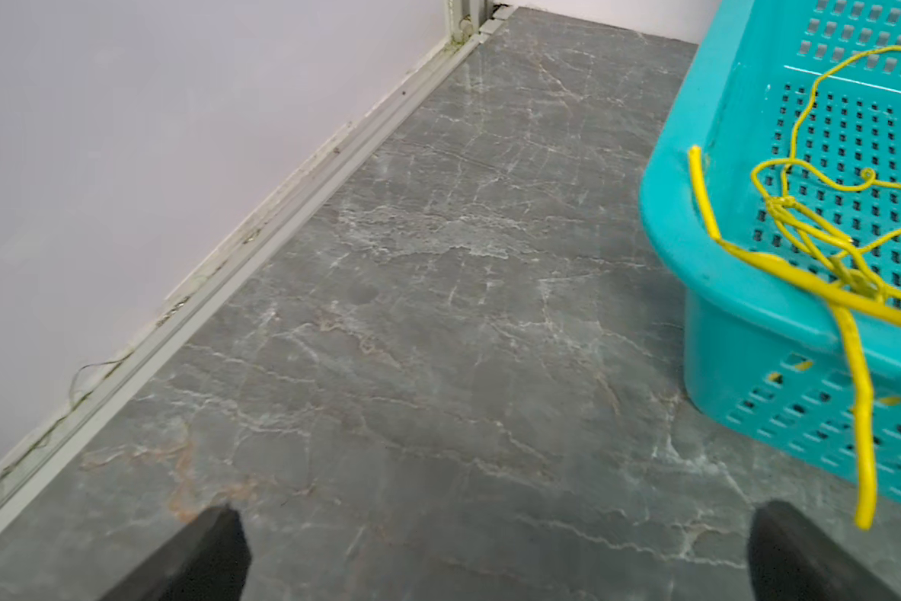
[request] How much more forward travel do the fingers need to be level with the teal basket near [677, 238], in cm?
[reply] 5.0 centimeters.
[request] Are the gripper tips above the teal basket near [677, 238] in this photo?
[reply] No.
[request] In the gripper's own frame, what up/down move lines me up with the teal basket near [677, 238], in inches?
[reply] Up: 1.3 inches.
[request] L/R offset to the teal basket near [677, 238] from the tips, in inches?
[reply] Right: 1.8 inches.
